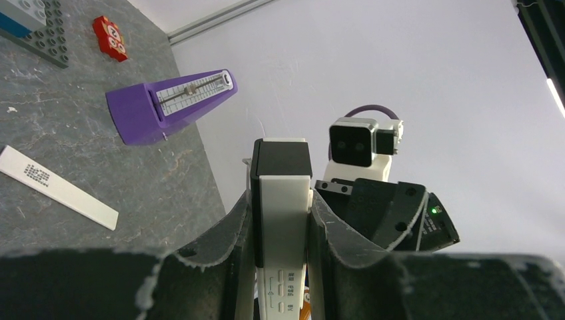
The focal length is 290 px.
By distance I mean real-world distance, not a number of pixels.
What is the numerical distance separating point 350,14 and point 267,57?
0.900 ft

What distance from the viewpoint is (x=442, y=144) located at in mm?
787

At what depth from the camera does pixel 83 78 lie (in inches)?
17.05

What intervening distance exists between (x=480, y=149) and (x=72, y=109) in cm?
90.8

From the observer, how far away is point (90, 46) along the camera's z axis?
0.47 m

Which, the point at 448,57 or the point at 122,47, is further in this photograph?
the point at 448,57

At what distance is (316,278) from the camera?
9.3 centimetres

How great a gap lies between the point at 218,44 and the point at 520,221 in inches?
38.95

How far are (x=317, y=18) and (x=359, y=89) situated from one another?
0.25 m

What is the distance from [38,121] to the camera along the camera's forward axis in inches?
13.16

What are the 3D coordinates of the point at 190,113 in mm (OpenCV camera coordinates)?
(-166, -80, 493)

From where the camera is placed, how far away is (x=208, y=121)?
85.9 centimetres

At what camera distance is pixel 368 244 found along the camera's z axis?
0.270ft

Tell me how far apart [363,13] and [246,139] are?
1.647 feet

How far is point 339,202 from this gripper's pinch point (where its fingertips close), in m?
0.13

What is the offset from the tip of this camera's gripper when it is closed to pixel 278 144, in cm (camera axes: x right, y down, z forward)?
(-0.1, -2.6, -2.9)

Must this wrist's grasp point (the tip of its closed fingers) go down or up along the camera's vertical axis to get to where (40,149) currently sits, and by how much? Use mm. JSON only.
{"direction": "up", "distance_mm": 32}

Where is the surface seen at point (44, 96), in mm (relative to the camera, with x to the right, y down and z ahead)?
(-302, -79, 353)

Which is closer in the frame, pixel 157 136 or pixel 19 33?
pixel 19 33

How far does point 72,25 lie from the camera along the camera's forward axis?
452 mm

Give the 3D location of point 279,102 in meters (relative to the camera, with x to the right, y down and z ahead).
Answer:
(-0.022, -0.171, 0.850)

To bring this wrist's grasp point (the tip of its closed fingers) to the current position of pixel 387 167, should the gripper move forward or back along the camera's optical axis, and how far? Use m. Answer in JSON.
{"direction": "forward", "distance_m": 0.123}

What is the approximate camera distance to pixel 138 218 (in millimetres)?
441

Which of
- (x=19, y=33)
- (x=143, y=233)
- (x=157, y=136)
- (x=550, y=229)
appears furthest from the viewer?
(x=550, y=229)

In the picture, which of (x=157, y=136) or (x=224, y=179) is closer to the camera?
(x=157, y=136)

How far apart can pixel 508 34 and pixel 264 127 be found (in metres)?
0.72

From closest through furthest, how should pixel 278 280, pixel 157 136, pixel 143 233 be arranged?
pixel 278 280 < pixel 143 233 < pixel 157 136
